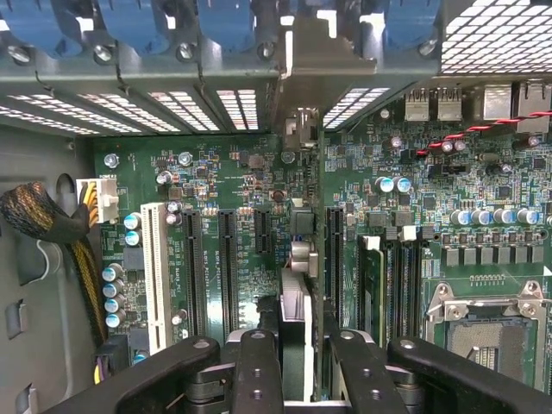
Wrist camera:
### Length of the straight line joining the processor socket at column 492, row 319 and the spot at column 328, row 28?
approximately 20.5 centimetres

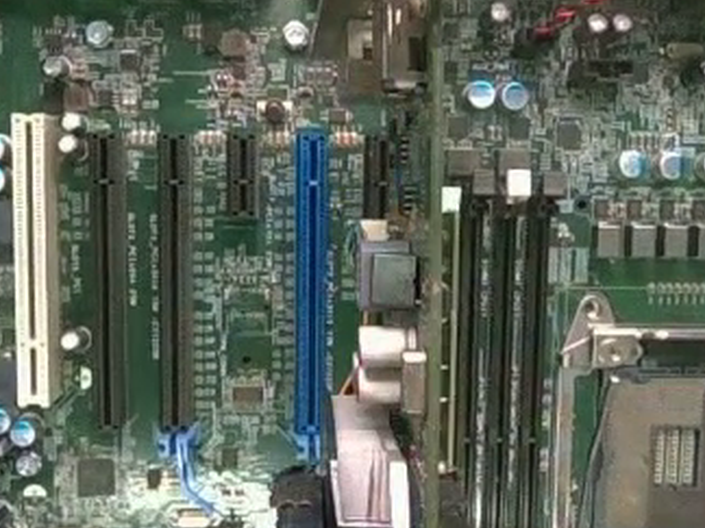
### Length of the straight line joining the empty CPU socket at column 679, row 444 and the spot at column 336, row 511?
approximately 18.7 centimetres

